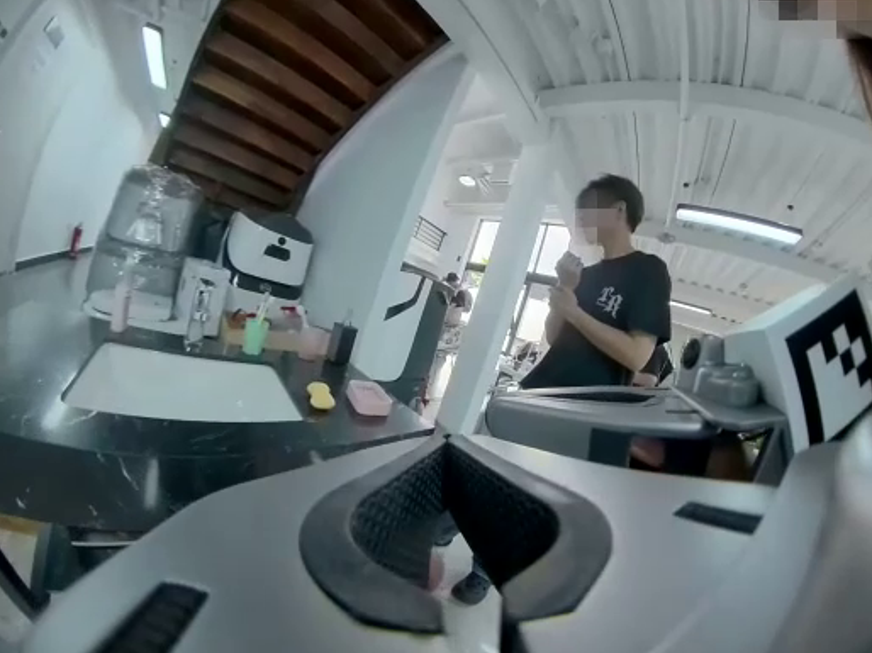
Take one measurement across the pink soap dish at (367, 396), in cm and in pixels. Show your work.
Actual size ≈ 10.9 cm
Edges: (347, 396), (391, 400)
Apparent size = √((391 − 347)² + (400 − 396)²) = 44 px
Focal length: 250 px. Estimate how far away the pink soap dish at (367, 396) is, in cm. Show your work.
Distance = focal length × actual size / apparent size = 250 × 10.9 / 44 = 61.9 cm
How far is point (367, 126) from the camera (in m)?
1.805
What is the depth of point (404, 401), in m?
1.820
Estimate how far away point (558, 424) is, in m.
0.104
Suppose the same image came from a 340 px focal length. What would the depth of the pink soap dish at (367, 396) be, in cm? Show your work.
Distance = focal length × actual size / apparent size = 340 × 10.9 / 44 = 84.2 cm
